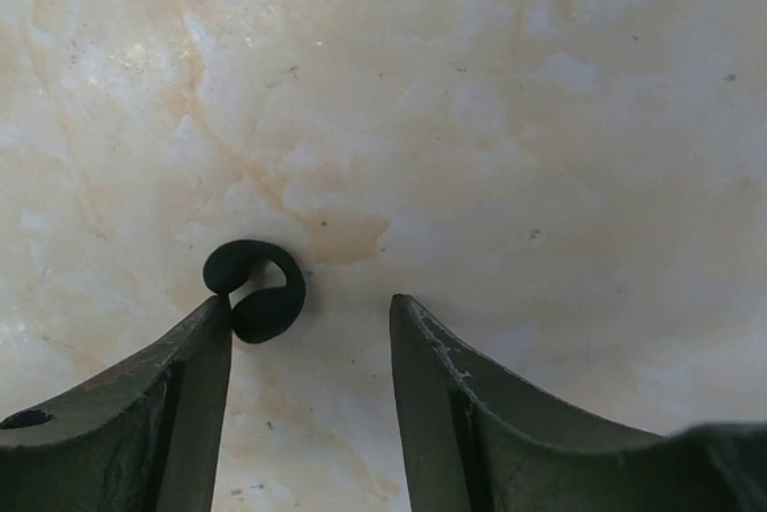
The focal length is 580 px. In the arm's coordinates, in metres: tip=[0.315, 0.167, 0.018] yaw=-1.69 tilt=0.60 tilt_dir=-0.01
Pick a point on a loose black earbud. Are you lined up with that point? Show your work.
Loose black earbud: pixel (257, 289)
Where the gripper would land if lowered straight down: (312, 302)
Error right in the picture: about -0.014 m
Error up in the picture: about 0.003 m
Picture right, in the arm's axes = (cos(yaw), sin(yaw)) = (cos(-1.69), sin(-1.69)) = (-0.119, -0.993)
Picture up, in the arm's axes = (-sin(yaw), cos(yaw)) = (0.993, -0.119)
Move = error right * picture right + error up * picture up = -0.014 * (-0.119, -0.993) + 0.003 * (0.993, -0.119) = (0.005, 0.014) m
Target = tip + move = (0.315, 0.167) + (0.005, 0.014) = (0.320, 0.181) m
Length of the move = sqrt(0.005^2 + 0.014^2) = 0.015 m
Lined up (within 0.02 m)? 0.015 < 0.02, so yes
